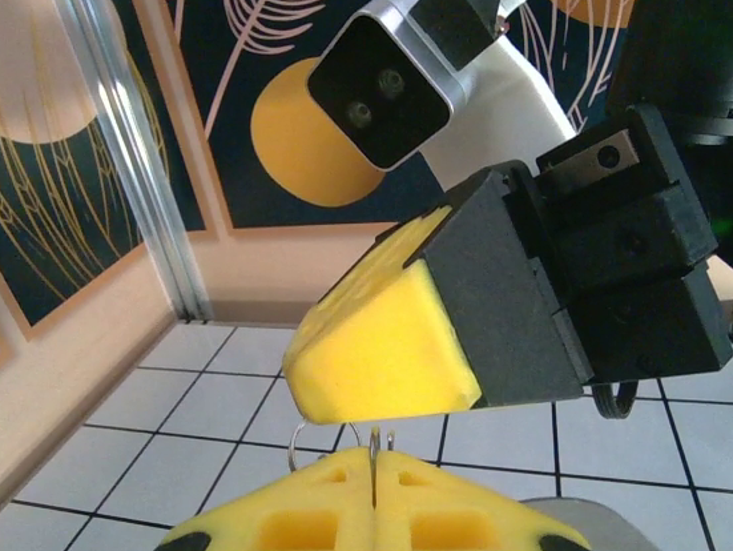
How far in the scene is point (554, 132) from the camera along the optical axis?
0.159 metres

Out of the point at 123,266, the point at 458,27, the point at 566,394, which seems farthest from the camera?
the point at 123,266

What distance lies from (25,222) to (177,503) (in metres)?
0.337

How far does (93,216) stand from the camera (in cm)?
64.8

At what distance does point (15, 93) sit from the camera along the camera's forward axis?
547 millimetres

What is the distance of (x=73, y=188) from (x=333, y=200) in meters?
0.310

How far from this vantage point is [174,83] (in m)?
0.648

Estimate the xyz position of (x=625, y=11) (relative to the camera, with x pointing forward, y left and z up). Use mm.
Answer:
(502, -247, 251)

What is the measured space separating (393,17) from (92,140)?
615 mm

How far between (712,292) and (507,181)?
59 millimetres

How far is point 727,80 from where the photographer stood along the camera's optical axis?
0.168 m

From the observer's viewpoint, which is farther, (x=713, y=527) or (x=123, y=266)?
(x=123, y=266)

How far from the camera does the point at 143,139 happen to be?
0.683 meters

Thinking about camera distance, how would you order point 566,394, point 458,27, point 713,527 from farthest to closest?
point 713,527 → point 458,27 → point 566,394

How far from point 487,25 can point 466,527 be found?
131 millimetres

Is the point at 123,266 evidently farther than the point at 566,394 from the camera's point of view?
Yes

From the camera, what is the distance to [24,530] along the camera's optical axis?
1.517 ft

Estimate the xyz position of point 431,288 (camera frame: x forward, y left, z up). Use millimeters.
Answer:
(112, -14, -3)

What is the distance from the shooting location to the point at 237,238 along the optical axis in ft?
2.440

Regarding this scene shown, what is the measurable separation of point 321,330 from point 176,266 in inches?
27.42

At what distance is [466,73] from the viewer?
6.18 inches

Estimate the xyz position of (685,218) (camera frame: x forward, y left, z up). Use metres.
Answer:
(0.127, -0.077, 0.014)
